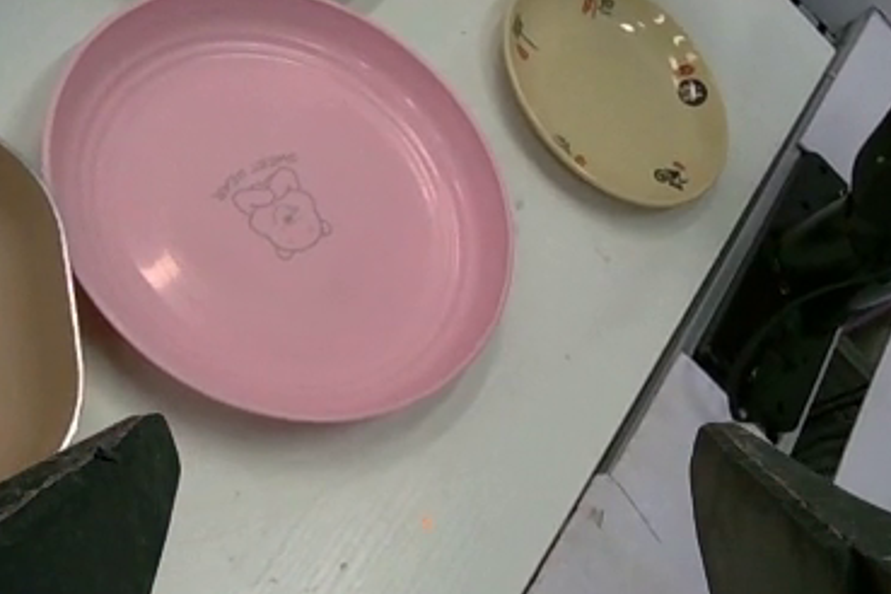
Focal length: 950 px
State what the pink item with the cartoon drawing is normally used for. It is normally used for serving or holding food.
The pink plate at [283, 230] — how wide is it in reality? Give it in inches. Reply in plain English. 7.8 inches wide.
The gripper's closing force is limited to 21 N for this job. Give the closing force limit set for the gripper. 21 N
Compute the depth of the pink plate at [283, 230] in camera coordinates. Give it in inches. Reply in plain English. 15.9 inches, roughly.
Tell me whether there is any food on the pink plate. No, it's empty.
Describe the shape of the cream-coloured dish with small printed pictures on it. It looks like a shallow oval.
